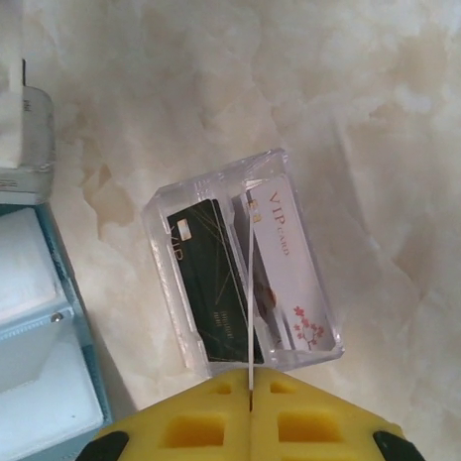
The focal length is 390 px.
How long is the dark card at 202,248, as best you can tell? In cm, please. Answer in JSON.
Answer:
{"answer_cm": 8.4}
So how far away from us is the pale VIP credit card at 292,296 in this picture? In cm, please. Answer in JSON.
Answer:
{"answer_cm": 19.1}
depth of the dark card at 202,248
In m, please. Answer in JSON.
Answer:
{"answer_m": 0.206}
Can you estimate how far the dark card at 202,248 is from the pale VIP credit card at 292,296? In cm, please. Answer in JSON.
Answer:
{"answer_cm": 5.4}
